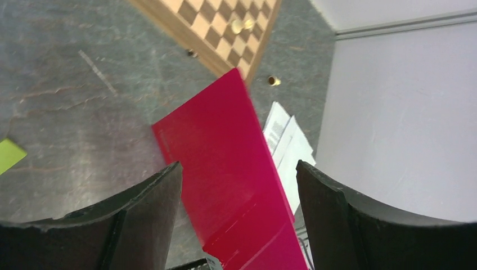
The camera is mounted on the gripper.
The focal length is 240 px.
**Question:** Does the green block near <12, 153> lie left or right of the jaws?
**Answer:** left

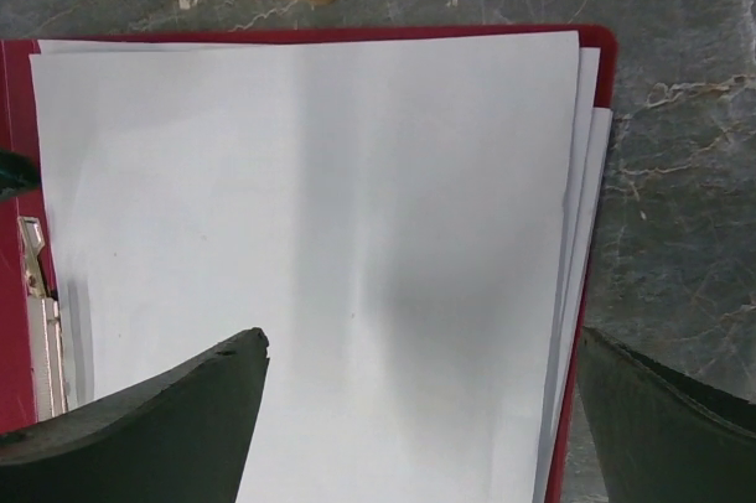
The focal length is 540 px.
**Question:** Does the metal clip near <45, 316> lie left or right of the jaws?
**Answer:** left

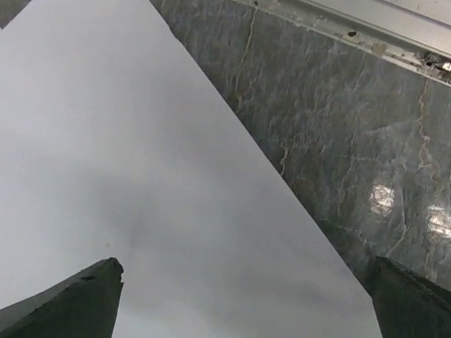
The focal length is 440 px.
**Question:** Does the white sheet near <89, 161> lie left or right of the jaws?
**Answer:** left

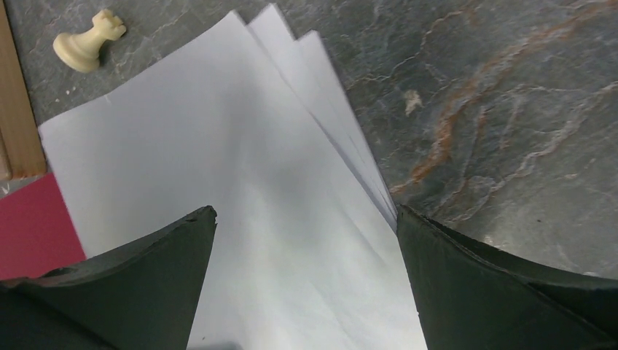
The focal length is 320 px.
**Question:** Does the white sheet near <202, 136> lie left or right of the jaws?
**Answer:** left

